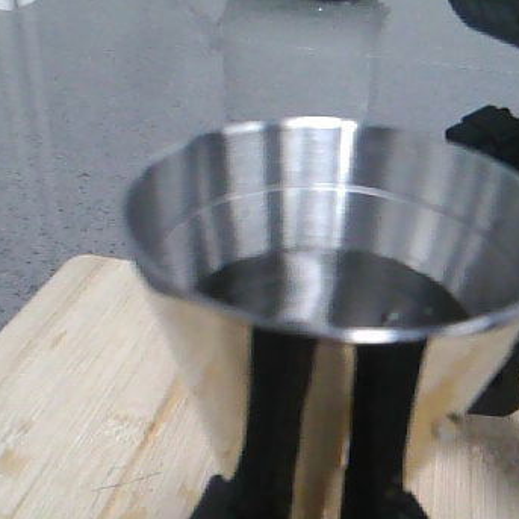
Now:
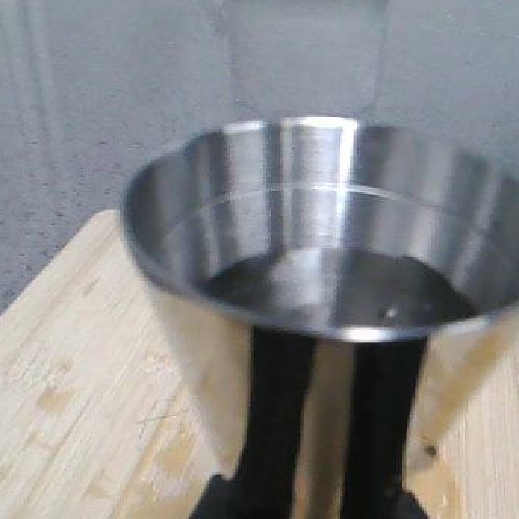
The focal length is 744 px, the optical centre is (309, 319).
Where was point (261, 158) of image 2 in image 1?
moved
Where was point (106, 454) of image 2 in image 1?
out of view
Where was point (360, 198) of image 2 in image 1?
moved
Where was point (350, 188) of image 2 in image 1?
moved
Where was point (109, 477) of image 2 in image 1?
out of view
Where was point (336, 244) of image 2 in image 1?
moved
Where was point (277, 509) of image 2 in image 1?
on the gripper
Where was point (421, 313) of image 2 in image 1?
moved
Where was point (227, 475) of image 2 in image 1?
on the gripper
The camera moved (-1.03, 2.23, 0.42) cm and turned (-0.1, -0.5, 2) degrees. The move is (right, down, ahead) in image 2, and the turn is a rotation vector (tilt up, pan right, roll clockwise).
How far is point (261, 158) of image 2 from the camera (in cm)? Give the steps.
Match in image 1: it moved, so can't triangulate
Depth by eye ≈ 9.9 cm
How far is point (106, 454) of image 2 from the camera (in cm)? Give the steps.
Match in image 1: out of view, so can't triangulate
Depth by eye ≈ 20.7 cm
